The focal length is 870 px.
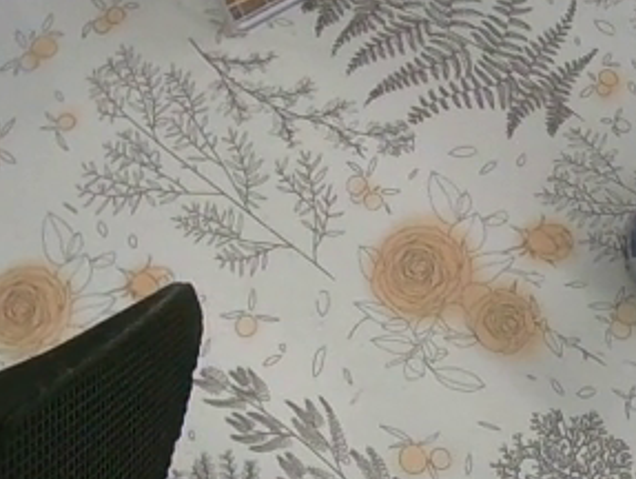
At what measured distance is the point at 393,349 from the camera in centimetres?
36.5

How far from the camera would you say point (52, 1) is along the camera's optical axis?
44.1 centimetres

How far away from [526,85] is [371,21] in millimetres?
81

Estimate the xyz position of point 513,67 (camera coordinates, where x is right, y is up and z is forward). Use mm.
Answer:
(90, 80, 393)

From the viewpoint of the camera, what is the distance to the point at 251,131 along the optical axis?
40.4cm

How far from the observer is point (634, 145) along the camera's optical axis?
0.373 metres

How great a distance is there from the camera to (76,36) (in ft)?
1.420

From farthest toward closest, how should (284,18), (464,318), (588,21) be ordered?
(284,18) > (588,21) > (464,318)

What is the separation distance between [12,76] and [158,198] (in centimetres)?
9.9

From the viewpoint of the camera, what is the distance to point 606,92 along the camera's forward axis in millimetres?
382

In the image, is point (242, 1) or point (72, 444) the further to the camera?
point (242, 1)

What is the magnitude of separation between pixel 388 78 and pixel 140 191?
0.123 metres

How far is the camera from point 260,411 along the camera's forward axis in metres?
0.367

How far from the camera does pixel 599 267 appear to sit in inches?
14.17

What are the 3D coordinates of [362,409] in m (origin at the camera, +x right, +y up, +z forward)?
(0.019, -0.069, 0.360)

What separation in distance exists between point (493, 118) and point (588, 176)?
5.0 cm

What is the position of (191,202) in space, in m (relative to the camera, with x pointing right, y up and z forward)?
(-0.055, 0.017, 0.398)

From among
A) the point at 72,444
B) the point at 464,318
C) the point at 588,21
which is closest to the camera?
the point at 72,444

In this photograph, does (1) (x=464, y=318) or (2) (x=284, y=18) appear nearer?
(1) (x=464, y=318)

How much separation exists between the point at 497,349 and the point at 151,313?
0.248 meters

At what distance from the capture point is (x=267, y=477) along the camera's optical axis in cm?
35.9

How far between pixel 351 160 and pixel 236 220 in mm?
57

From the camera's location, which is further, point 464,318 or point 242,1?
point 242,1
